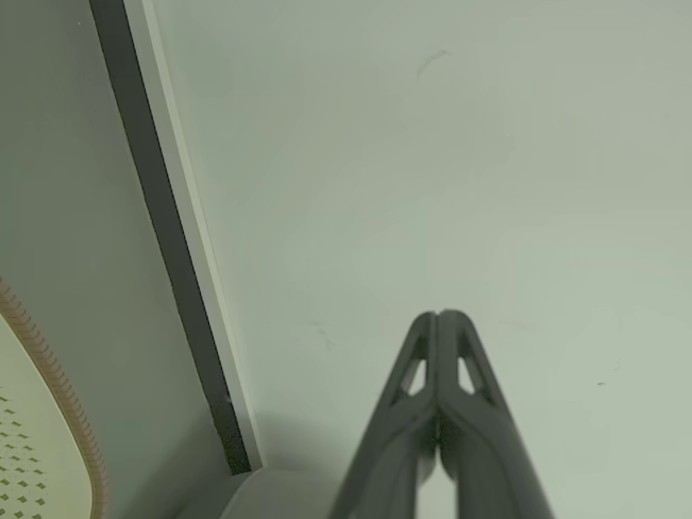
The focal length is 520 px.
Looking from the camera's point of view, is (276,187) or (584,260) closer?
(584,260)

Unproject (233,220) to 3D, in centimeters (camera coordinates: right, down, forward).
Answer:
(-14.3, -4.8, 70.8)

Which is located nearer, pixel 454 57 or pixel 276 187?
pixel 454 57

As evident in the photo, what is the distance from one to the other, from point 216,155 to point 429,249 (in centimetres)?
29.2

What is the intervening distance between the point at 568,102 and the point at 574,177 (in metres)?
0.071

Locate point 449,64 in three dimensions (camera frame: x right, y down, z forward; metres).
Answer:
(0.102, -0.191, 0.518)

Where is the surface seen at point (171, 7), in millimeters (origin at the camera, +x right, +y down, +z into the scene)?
(-180, -263, 599)

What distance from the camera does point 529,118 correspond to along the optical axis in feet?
1.637

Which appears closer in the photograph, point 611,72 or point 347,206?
point 611,72

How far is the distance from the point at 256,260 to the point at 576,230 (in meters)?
0.394

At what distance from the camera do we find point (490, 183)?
0.532 m

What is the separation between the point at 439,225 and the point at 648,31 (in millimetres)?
269

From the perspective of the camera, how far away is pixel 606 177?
0.480 meters

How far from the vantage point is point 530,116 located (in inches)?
19.63

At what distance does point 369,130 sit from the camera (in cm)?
58.2

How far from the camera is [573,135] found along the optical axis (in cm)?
48.3

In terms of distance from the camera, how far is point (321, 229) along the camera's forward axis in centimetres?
63.7

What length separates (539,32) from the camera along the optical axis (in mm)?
471

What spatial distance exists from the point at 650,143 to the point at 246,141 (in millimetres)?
448

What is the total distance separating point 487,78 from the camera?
509 millimetres

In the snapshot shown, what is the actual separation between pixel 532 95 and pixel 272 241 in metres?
0.351
